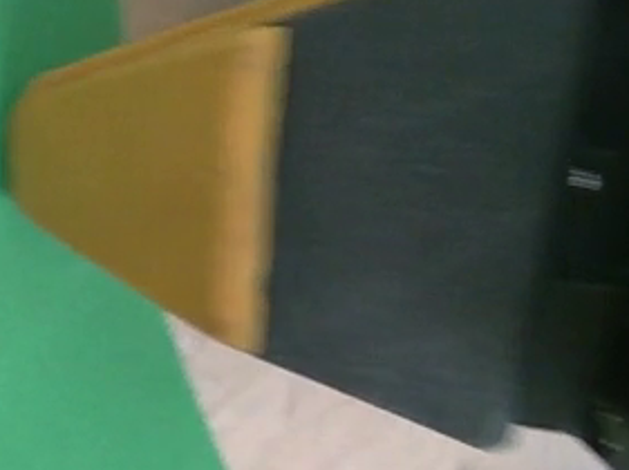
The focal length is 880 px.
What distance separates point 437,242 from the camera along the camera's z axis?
0.100 m

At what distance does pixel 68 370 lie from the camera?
0.130 metres

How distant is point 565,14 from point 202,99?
38 millimetres

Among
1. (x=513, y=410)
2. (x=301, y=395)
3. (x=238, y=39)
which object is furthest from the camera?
(x=301, y=395)

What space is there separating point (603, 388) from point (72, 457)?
0.258 ft

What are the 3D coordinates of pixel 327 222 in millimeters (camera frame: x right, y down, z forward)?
(1, -1, 97)

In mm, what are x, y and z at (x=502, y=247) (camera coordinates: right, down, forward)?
(20, 1, 102)

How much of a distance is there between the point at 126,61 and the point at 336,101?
0.026 m

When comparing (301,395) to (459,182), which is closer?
(459,182)

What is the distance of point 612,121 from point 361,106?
3.2 cm

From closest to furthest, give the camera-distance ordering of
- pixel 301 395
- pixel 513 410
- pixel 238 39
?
1. pixel 238 39
2. pixel 513 410
3. pixel 301 395

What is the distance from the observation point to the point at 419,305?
0.102 meters

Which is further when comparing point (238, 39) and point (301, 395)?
point (301, 395)

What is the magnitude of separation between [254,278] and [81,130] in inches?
1.10

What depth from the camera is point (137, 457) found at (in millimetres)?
151

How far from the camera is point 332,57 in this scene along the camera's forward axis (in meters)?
0.093

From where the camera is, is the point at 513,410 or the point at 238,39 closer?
the point at 238,39

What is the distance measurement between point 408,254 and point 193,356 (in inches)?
2.77

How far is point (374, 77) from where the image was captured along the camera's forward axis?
0.094m

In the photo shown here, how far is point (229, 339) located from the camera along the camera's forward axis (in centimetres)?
9.8

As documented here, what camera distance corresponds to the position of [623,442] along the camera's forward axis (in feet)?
0.371

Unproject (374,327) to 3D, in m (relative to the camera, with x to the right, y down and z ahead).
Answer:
(0.007, 0.011, 0.102)

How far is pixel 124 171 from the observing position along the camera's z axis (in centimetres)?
10.0
